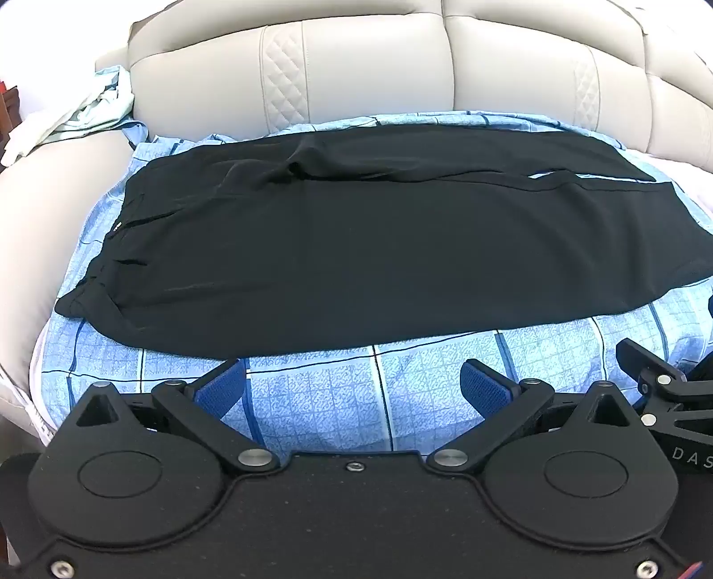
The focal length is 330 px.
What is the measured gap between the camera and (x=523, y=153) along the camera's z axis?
17.48 inches

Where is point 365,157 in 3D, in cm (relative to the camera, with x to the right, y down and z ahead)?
(1.1, -15.6, 40.6)

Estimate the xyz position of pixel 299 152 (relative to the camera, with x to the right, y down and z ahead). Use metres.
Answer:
(-0.072, -0.158, 0.392)

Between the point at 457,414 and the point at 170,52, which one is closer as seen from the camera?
the point at 457,414

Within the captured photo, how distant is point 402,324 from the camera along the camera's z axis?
25.2 cm

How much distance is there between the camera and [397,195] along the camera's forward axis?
13.63 inches

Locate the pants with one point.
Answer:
(339, 241)

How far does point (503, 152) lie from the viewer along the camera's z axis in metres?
0.421

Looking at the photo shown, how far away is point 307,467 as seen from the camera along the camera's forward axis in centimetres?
5.8

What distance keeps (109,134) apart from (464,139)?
66.8 cm

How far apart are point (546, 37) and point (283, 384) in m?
0.806

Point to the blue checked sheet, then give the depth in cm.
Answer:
(312, 401), 21.9 cm

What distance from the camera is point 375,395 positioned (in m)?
0.218

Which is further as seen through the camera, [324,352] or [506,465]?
[324,352]

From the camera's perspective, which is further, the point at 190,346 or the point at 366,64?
the point at 366,64

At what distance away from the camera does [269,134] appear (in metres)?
0.580

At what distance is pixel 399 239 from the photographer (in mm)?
308

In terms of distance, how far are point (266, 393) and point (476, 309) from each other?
0.174m

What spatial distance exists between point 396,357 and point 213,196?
0.978 ft
